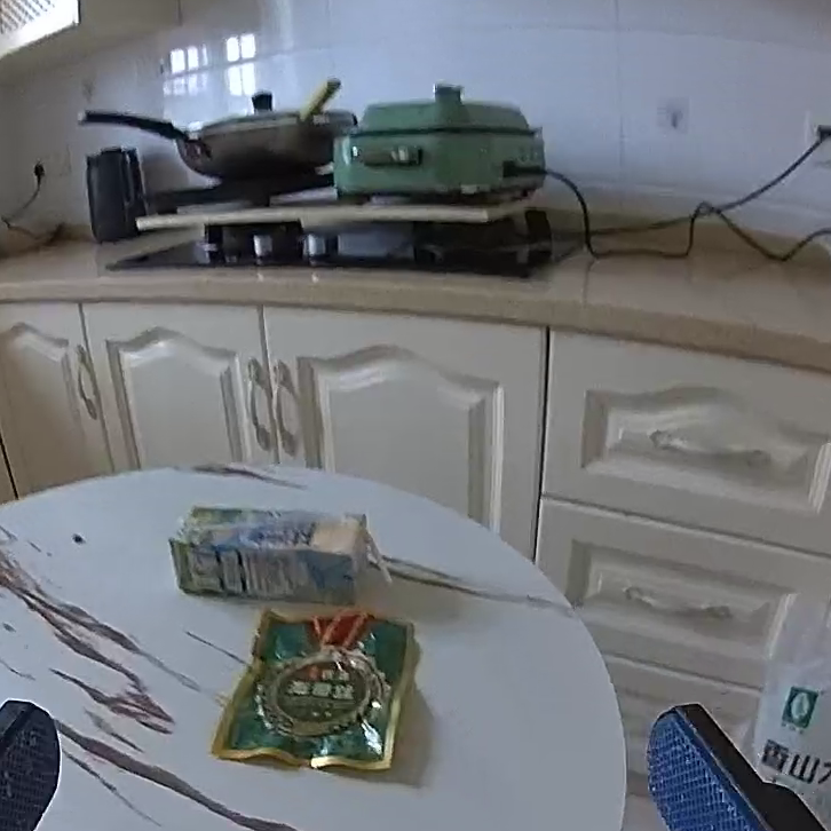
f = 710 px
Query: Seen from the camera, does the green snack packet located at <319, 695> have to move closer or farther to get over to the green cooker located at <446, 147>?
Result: Farther.
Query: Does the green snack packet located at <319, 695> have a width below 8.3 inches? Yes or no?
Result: Yes.
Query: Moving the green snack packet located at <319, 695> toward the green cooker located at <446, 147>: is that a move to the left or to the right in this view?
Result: Right.
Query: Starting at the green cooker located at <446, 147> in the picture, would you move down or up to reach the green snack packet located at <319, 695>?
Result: Down.
